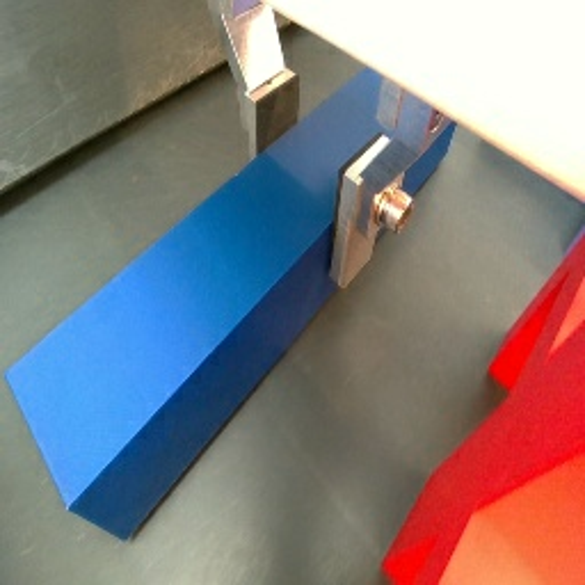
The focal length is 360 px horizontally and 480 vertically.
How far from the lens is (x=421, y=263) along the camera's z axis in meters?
0.166

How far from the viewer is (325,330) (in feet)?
0.492

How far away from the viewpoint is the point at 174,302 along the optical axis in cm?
12.4

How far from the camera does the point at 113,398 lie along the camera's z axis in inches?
4.23

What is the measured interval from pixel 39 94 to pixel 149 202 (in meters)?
0.065

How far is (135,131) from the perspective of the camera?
20.6 centimetres

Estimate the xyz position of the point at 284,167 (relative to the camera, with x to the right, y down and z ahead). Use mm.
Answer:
(0, -42, 157)

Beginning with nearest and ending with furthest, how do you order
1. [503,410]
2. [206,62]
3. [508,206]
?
[503,410] < [508,206] < [206,62]

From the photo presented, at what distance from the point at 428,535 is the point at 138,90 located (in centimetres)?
20.8

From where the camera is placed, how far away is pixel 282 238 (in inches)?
5.46

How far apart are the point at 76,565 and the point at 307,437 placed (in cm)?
8.0

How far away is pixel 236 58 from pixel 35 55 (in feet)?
0.351

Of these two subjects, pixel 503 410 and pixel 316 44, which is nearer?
pixel 503 410

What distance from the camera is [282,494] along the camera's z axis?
0.399 feet

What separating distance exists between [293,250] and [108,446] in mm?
78

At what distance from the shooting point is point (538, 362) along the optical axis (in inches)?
2.92

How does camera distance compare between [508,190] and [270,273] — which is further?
[508,190]

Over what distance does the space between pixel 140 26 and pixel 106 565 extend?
197mm

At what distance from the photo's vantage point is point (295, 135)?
16.7cm

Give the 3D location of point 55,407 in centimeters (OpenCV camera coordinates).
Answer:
(-6.9, 2.5, 10.6)

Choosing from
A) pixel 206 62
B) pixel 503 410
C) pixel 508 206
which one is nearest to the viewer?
pixel 503 410

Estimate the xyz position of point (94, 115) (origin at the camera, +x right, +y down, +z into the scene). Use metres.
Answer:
(-0.101, -0.071, 0.188)

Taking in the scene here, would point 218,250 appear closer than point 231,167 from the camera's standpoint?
Yes
